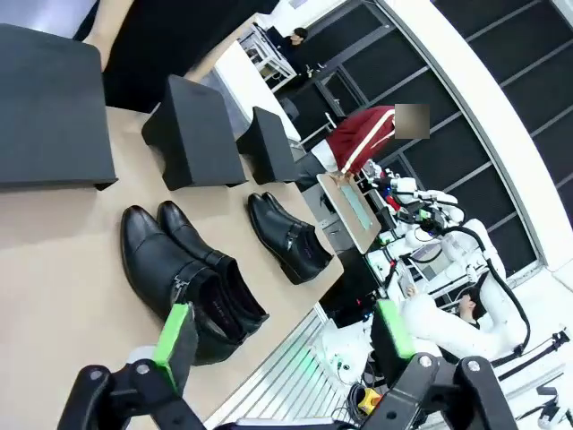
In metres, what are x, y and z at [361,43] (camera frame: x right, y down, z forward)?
(1.000, -2.340, 3.797)

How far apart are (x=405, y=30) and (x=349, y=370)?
4.146m

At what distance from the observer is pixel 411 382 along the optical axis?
9.1cm

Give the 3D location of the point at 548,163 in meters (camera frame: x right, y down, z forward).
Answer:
(3.087, -0.663, 2.884)

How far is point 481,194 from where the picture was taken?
3555mm

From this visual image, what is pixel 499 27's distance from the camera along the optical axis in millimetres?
2880

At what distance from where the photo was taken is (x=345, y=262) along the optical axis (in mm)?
1964

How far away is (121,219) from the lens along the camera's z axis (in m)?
0.478

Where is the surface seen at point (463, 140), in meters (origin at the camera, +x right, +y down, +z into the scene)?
(2.232, -1.002, 3.584)

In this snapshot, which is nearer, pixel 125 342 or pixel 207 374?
pixel 125 342

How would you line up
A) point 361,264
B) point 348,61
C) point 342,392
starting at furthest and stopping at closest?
1. point 348,61
2. point 361,264
3. point 342,392

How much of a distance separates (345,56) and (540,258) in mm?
3621

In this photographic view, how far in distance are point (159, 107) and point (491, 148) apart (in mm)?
3853

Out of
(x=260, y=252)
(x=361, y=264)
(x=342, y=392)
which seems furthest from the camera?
(x=361, y=264)

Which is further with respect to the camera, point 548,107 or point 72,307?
point 548,107

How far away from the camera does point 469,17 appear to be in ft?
9.947

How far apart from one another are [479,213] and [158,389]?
4294mm

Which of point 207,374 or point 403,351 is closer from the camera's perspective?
point 403,351

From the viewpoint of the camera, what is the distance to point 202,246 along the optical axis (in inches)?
20.43

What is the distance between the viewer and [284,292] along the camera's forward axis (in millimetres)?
776

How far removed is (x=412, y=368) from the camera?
9.6 cm

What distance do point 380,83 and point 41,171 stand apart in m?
4.278

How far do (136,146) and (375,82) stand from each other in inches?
158.23
